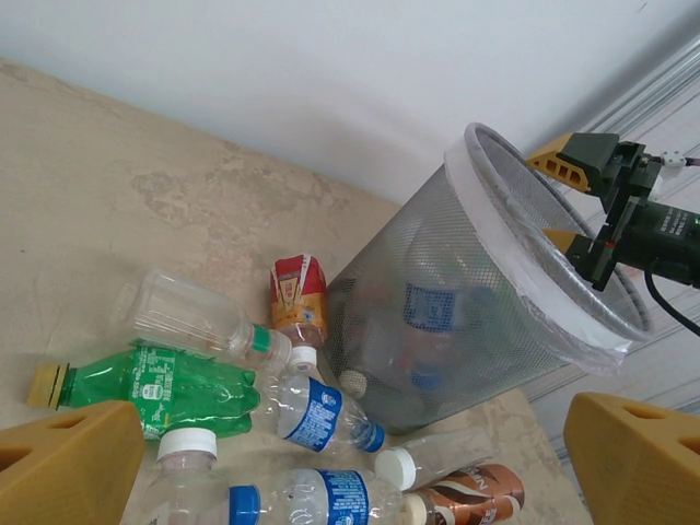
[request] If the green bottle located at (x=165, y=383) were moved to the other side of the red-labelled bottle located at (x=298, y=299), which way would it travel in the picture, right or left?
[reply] Right.
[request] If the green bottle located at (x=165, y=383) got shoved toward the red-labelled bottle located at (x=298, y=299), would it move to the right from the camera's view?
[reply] Yes.
